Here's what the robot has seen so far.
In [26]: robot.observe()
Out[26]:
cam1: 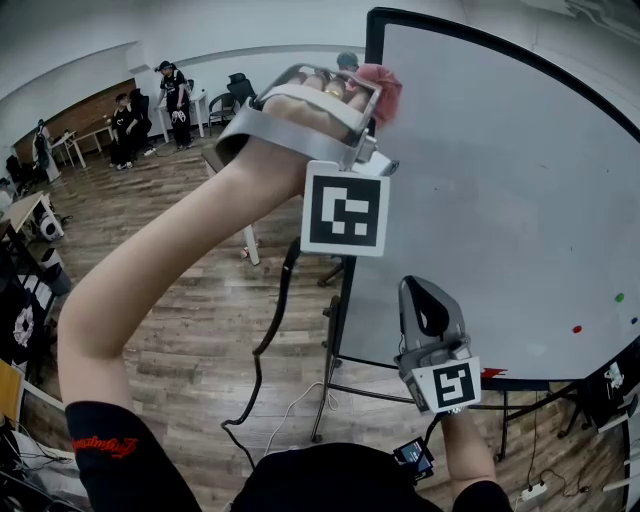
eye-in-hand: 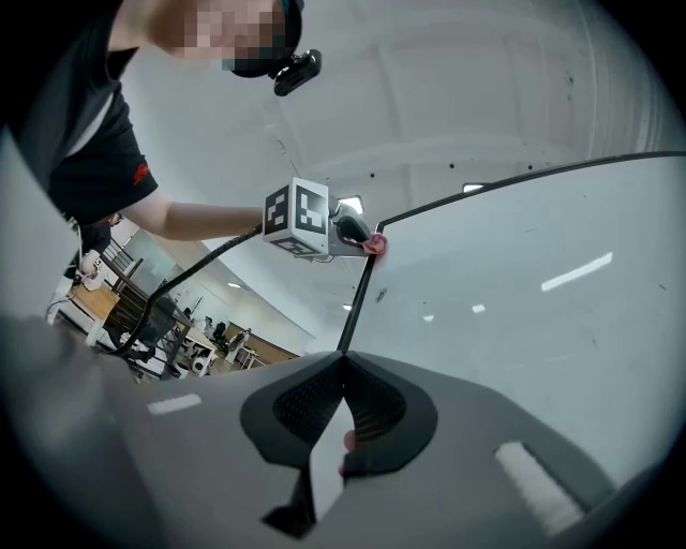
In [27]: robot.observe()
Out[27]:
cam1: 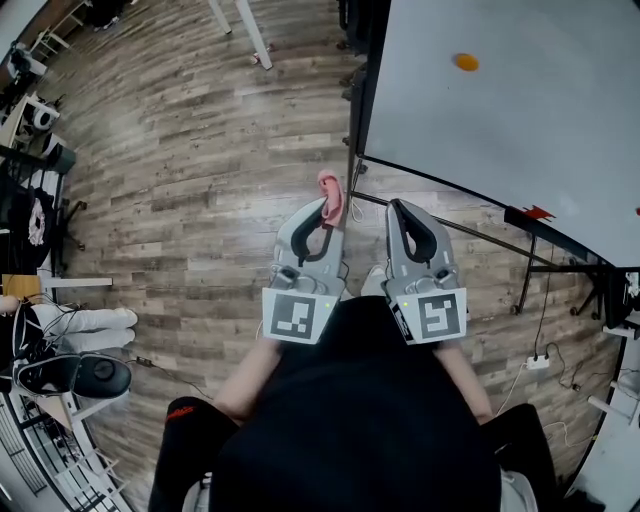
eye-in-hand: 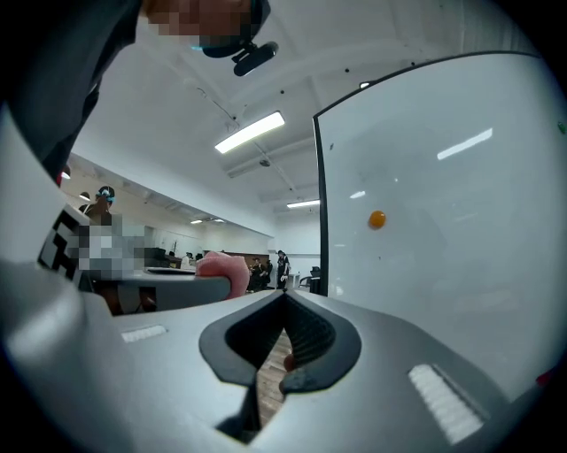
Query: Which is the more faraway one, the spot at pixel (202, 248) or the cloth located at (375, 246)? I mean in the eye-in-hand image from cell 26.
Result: spot at pixel (202, 248)
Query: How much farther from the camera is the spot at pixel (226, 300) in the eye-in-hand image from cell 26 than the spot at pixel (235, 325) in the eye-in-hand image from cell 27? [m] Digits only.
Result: 4.79
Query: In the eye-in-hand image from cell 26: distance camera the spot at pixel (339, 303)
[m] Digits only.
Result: 4.39
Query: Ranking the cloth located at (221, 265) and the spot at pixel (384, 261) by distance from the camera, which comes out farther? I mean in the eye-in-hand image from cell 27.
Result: spot at pixel (384, 261)
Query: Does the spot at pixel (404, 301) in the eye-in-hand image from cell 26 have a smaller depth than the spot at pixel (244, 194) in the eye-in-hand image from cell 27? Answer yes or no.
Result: Yes.
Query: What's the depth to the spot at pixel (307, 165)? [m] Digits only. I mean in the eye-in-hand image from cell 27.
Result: 2.76
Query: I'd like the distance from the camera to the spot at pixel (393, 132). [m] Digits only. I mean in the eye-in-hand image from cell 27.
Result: 0.22
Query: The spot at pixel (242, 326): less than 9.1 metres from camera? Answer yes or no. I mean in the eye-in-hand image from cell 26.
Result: Yes.
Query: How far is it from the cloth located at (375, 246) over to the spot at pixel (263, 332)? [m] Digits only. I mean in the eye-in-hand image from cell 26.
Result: 5.33
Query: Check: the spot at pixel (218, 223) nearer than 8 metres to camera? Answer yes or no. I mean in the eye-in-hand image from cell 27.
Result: Yes.
